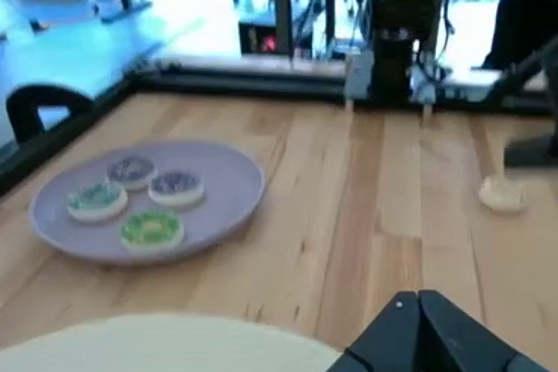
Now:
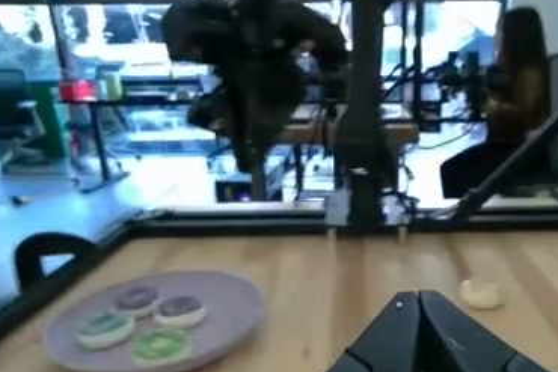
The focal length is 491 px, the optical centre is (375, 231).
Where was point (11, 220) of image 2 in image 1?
[31, 48]
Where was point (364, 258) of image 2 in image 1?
[382, 137]
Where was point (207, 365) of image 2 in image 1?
[199, 252]
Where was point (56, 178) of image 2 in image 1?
[75, 3]
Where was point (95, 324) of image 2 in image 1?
[86, 196]
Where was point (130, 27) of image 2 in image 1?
out of view
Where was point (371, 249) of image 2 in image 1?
[391, 127]
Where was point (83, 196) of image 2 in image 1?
[104, 26]
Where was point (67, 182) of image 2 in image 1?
[86, 9]
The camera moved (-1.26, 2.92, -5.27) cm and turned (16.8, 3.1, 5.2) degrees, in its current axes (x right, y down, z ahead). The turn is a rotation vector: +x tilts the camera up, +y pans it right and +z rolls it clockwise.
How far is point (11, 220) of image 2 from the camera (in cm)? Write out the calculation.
Same point in image 1: (31, 48)
Lens distortion: too large to triangulate
Estimated depth ≈ 376.4 cm
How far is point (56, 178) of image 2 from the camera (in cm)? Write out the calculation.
Same point in image 1: (75, 3)
Lens distortion: small
Corrected for the turn = (75, 3) rotated by (-16.8, -3.1, -5.2) degrees = (50, 183)
Shift in x = 50 - 56 = -6 px, too small to triangulate
Estimated depth ≈ 460.1 cm
